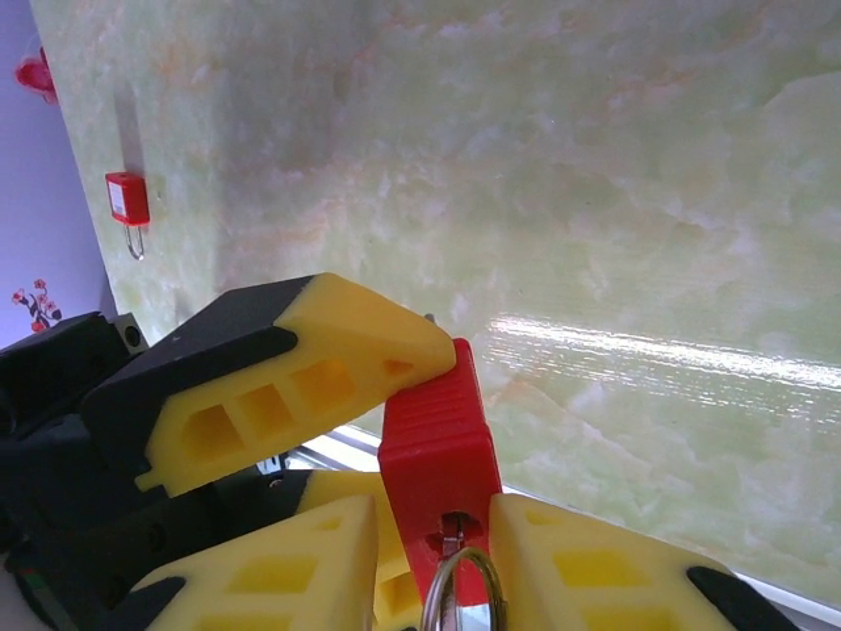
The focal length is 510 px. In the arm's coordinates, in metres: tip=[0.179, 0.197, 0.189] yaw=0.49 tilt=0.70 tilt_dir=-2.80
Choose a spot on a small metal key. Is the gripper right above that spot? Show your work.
Small metal key: at (455, 539)
Where the gripper would land: (433, 517)
Gap right in the image ≈ 0.005 m
Gap up in the image ≈ -0.003 m
Image right, in the arm's axes = (cos(yaw), sin(yaw)) = (cos(0.49), sin(0.49)) = (0.882, 0.471)
Image up, in the arm's axes = (-sin(yaw), cos(yaw)) = (-0.471, 0.882)
Move = gap right * image right + gap up * image up = 0.005 * (0.882, 0.471) + (-0.003) * (-0.471, 0.882) = (0.006, 0.000) m
Target = tip + move = (0.179, 0.197) + (0.006, 0.000) = (0.185, 0.197) m
Distance to move = sqrt(0.006^2 + 0.000^2) = 0.006 m
Lined up (within 0.02 m)? 0.006 < 0.02, so yes
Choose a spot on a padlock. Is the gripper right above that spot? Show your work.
Padlock: at (434, 434)
Where the gripper would land: (433, 517)
Gap right in the image ≈ -0.002 m
Gap up in the image ≈ 0.016 m
Image right, in the arm's axes = (cos(yaw), sin(yaw)) = (cos(0.49), sin(0.49)) = (0.882, 0.471)
Image up, in the arm's axes = (-sin(yaw), cos(yaw)) = (-0.471, 0.882)
Move = gap right * image right + gap up * image up = -0.002 * (0.882, 0.471) + 0.016 * (-0.471, 0.882) = (-0.009, 0.013) m
Target = tip + move = (0.179, 0.197) + (-0.009, 0.013) = (0.170, 0.210) m
Distance to move = sqrt((-0.009)^2 + 0.013^2) = 0.016 m
Lined up (within 0.02 m)? 0.016 < 0.02, so yes
